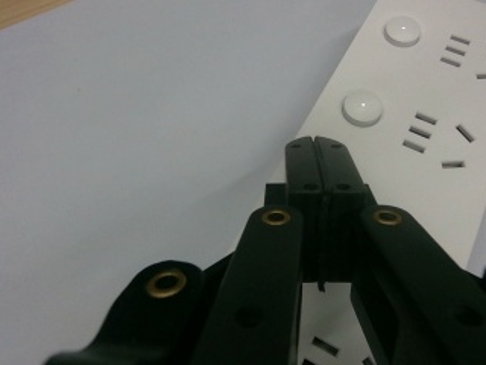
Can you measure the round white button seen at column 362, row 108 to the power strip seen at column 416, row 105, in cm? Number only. 2.1
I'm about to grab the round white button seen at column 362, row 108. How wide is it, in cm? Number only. 1.5
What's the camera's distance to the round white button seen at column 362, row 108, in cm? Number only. 12.2
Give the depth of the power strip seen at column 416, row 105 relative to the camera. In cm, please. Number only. 12.4
